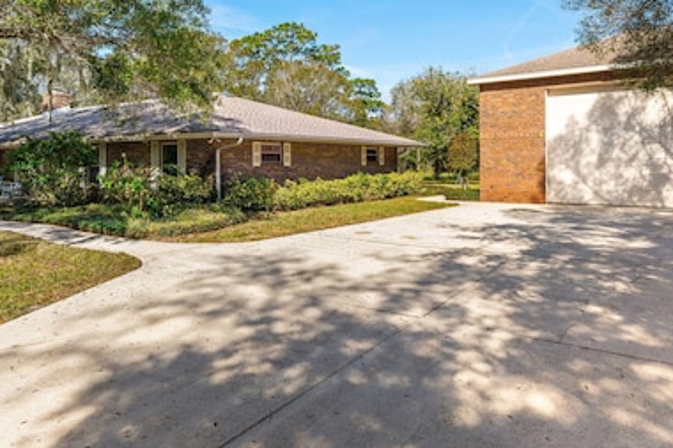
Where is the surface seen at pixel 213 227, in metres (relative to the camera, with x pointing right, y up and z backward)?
(-2.63, -0.03, -10.53)

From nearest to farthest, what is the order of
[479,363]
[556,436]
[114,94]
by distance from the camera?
[556,436], [479,363], [114,94]

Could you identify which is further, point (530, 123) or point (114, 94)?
point (530, 123)

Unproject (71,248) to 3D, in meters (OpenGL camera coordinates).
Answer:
(-4.42, -0.38, -8.20)

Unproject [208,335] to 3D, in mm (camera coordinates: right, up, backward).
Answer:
(-1114, -935, -4380)

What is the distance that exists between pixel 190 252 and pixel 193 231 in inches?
81.0

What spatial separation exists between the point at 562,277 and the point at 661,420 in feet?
11.6

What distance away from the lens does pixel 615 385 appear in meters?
3.44

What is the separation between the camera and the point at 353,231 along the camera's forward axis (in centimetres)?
1060

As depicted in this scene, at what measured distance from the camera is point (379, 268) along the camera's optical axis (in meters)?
6.92

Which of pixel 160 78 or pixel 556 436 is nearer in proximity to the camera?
pixel 556 436

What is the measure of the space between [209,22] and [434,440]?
342 inches

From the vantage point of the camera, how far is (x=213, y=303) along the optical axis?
5286 millimetres

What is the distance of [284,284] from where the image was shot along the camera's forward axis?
6047 millimetres

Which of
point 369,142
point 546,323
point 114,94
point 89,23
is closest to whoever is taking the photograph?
point 546,323

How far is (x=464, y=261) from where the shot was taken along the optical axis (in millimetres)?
7325

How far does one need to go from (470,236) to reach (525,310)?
4.72 metres

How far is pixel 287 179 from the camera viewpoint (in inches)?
618

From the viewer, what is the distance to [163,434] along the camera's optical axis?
284 cm

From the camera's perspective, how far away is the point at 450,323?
4.64m

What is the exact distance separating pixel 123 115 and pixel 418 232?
35.9 ft

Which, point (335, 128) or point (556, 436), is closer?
point (556, 436)

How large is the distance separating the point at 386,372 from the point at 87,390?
6.58ft
